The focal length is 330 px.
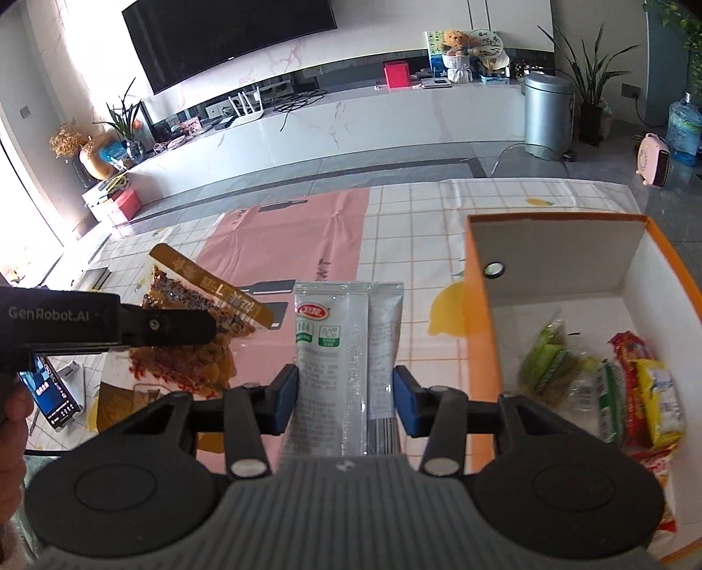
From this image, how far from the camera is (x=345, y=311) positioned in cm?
16.4

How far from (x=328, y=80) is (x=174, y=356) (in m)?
1.945

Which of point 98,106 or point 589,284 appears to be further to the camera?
point 98,106

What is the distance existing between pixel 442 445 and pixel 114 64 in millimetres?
2593

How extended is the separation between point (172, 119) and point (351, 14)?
1.386 metres

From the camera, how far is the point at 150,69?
54.63 inches

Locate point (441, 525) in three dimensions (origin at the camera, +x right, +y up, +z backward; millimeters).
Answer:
(15, -36, -41)

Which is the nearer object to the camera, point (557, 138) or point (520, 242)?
point (520, 242)

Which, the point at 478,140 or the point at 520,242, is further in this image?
the point at 478,140

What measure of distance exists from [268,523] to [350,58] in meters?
1.983

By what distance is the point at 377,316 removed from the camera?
16.2 centimetres

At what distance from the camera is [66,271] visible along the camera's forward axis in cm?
180.9

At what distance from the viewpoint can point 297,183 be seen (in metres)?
1.562

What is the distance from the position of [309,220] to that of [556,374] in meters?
0.425

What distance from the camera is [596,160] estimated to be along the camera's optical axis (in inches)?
47.66

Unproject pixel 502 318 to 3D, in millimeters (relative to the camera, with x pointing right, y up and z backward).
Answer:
(167, -24, -326)

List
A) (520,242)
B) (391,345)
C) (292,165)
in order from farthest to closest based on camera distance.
(292,165) > (520,242) > (391,345)

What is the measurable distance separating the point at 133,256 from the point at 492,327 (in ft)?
2.407

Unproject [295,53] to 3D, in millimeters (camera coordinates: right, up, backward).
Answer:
(-284, 1346, -1450)

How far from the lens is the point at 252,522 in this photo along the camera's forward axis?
0.041 m

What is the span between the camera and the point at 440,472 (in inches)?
2.13

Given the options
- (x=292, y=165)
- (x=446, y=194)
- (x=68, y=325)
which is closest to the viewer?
(x=68, y=325)

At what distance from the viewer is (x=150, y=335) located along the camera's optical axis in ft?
0.416
